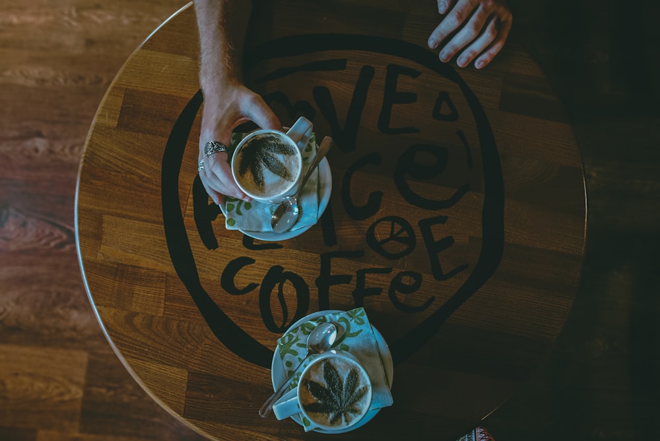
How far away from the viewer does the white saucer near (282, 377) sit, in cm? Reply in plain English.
The white saucer near (282, 377) sits about 71.6 centimetres away.

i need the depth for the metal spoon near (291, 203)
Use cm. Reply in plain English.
The camera is 72.4 centimetres from the metal spoon near (291, 203).

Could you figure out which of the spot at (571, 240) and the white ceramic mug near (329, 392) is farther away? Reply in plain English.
The spot at (571, 240) sits farther back.

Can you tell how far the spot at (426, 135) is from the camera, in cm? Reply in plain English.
I'd say 77.8 centimetres.

